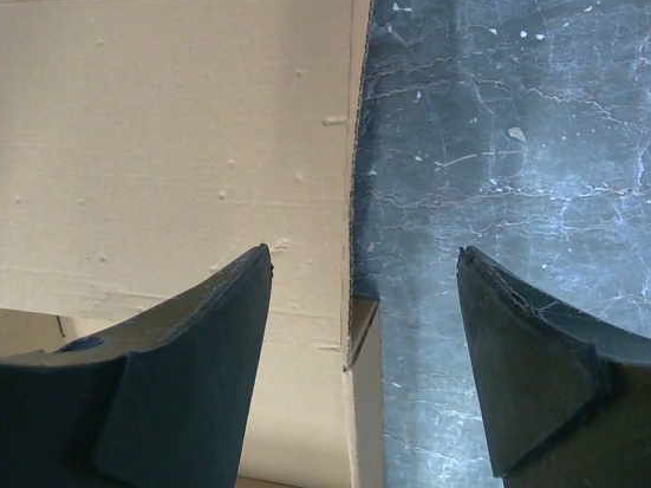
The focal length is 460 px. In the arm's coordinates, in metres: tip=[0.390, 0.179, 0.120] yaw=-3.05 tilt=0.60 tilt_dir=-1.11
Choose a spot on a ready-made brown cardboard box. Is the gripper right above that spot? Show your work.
Ready-made brown cardboard box: pixel (177, 62)
Where the gripper would land: (412, 174)
Error right in the image ≈ -0.120 m
Error up in the image ≈ 0.057 m
Image right, in the arm's axes = (cos(yaw), sin(yaw)) = (cos(-3.05), sin(-3.05)) = (-0.996, -0.091)
Image up, in the arm's axes = (-sin(yaw), cos(yaw)) = (0.091, -0.996)
Move = error right × image right + error up × image up = -0.120 × (-0.996, -0.091) + 0.057 × (0.091, -0.996) = (0.125, -0.046) m
Target = tip + move = (0.390, 0.179) + (0.125, -0.046) = (0.515, 0.133) m
Distance to move = √(0.125² + (-0.046)²) = 0.133 m
Lined up (within 0.02 m)? 0.133 ≥ 0.02, so no
